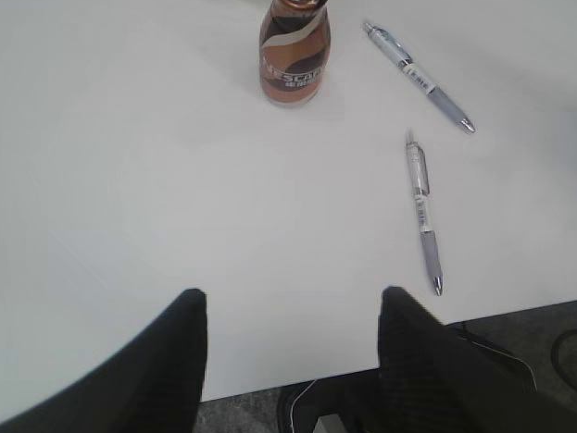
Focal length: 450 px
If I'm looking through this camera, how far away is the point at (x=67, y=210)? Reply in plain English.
Seen from the camera, the point at (x=67, y=210) lies at a depth of 0.39 m.

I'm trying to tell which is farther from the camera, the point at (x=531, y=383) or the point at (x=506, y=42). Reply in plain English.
Looking at the point at (x=531, y=383) and the point at (x=506, y=42), the one further back is the point at (x=531, y=383).

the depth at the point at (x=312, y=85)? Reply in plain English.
The distance from the camera to the point at (x=312, y=85) comes out to 0.38 m.

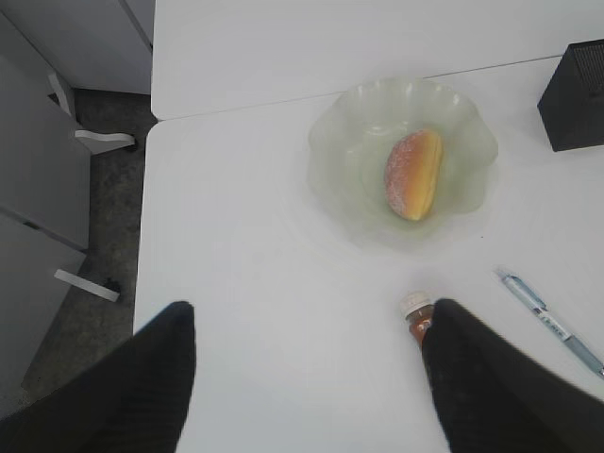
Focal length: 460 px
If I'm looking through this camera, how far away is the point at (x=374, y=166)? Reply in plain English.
Seen from the camera, the point at (x=374, y=166) lies at a depth of 0.60 m.

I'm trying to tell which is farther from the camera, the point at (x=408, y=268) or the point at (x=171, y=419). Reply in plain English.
Looking at the point at (x=408, y=268) and the point at (x=171, y=419), the one further back is the point at (x=408, y=268).

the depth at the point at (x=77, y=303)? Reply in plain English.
The distance from the camera to the point at (x=77, y=303) comes out to 1.42 m.

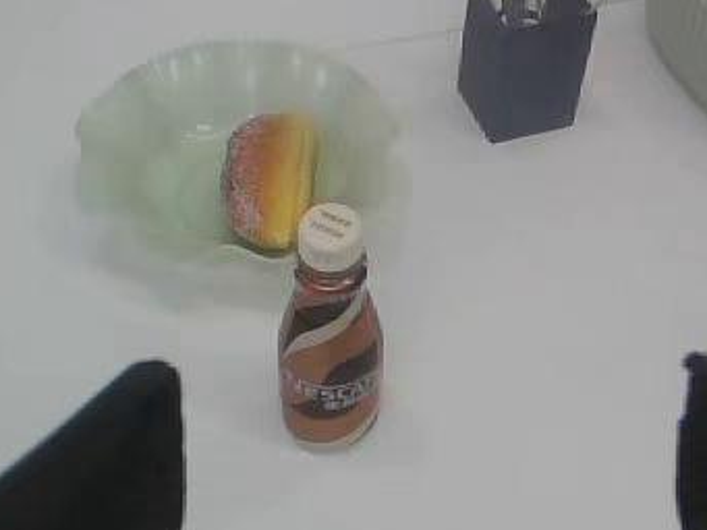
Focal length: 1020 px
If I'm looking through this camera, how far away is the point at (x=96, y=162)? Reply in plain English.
Seen from the camera, the point at (x=96, y=162) lies at a depth of 0.68 m.

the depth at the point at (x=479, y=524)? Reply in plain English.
The distance from the camera to the point at (x=479, y=524) comes out to 0.57 m.

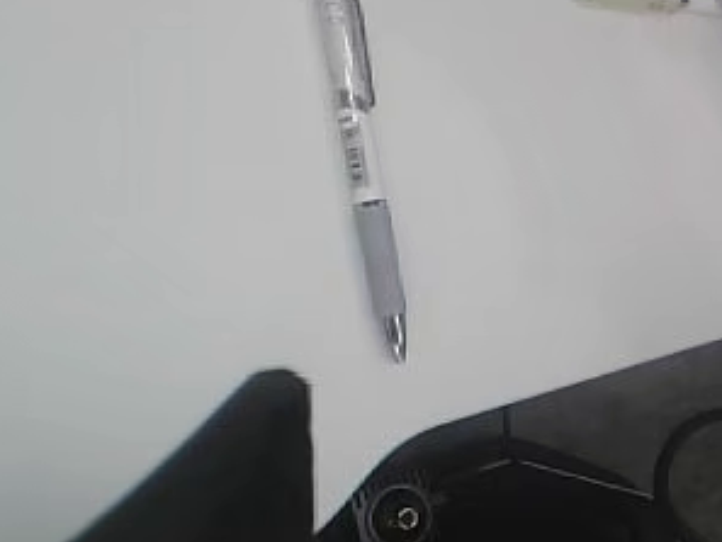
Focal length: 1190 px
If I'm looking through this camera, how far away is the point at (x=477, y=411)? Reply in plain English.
Seen from the camera, the point at (x=477, y=411) lies at a depth of 0.43 m.

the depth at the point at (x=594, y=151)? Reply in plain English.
The distance from the camera to the point at (x=594, y=151) comes out to 0.45 m.

